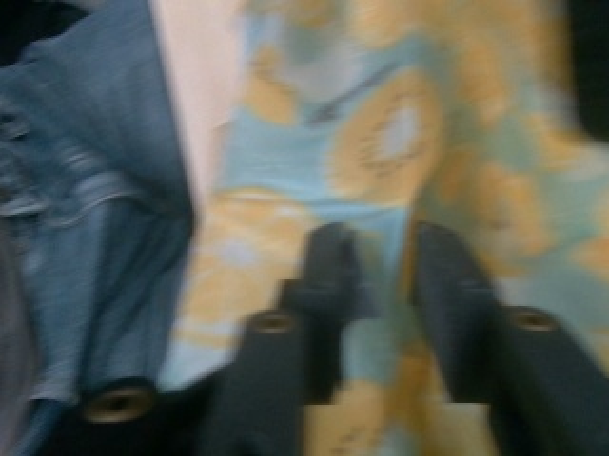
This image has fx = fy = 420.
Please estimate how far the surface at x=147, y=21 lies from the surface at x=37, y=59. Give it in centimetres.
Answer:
9 centimetres
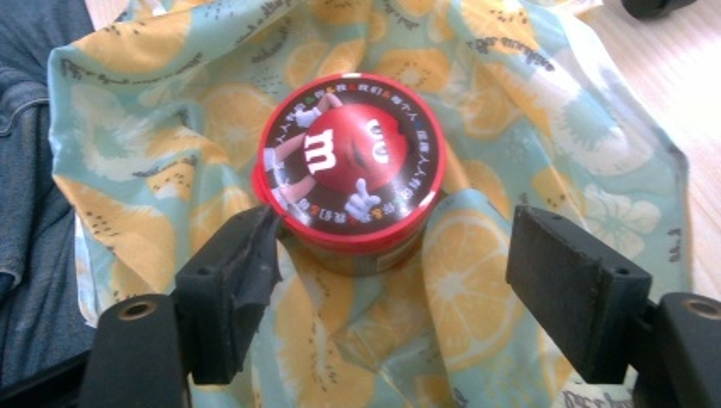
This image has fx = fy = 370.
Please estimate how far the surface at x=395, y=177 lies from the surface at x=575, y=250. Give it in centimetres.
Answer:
6 centimetres
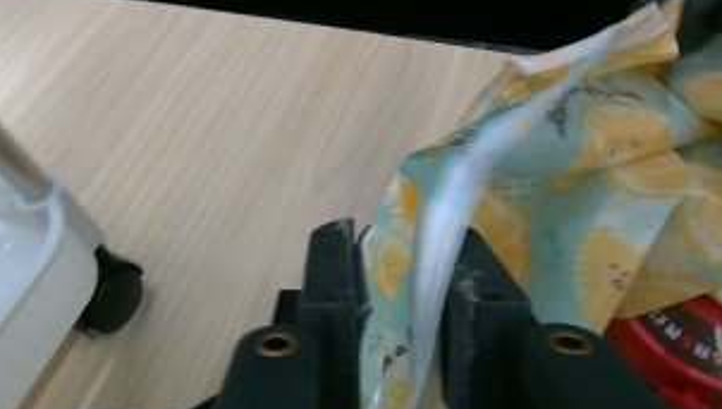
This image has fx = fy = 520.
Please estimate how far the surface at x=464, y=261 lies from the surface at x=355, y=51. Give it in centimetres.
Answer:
27 centimetres
